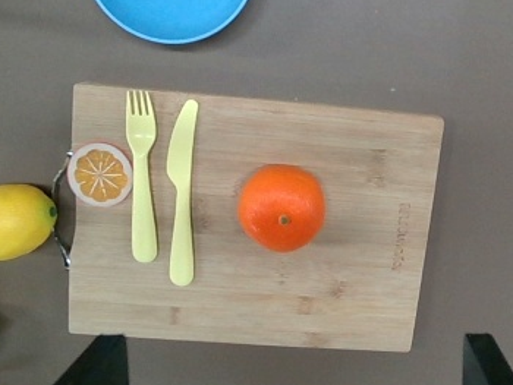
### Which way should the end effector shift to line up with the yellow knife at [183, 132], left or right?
left

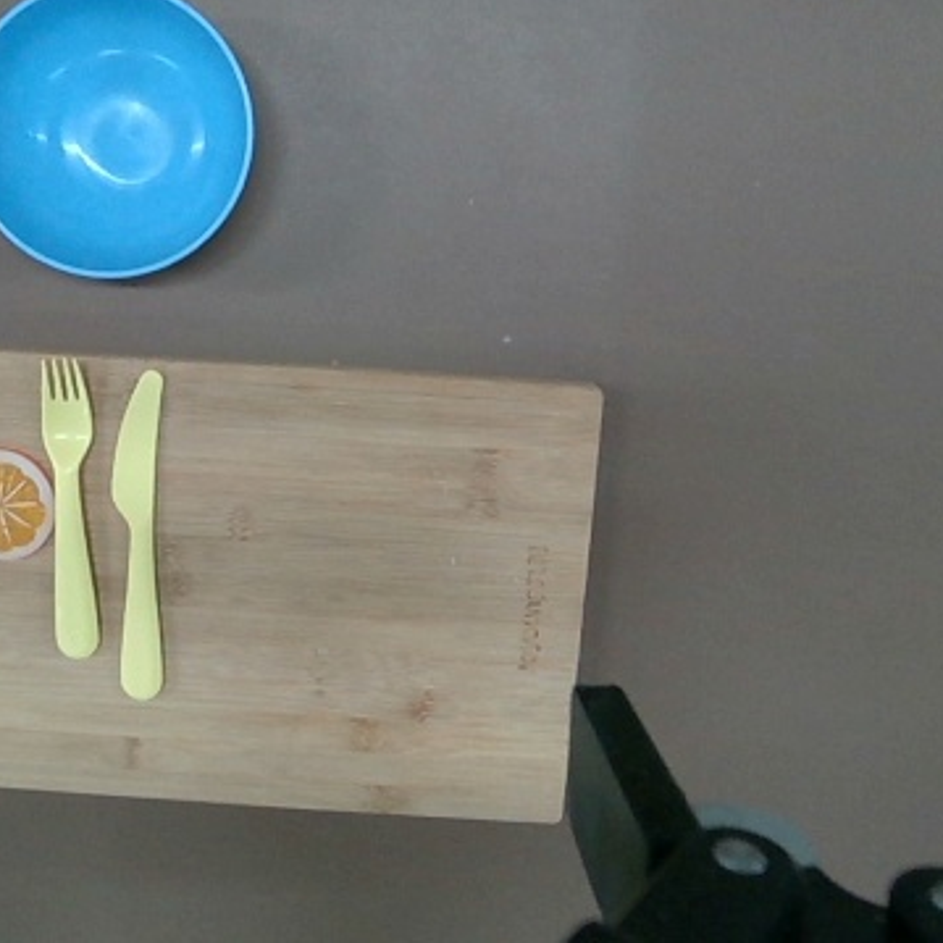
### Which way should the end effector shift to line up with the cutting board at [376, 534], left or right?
right

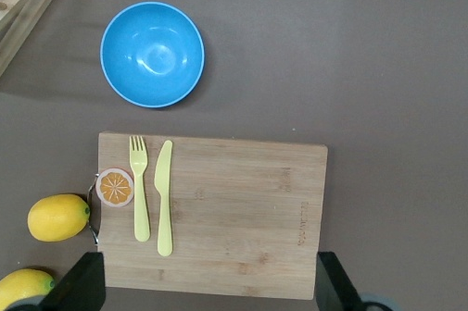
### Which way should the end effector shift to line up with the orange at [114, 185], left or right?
left

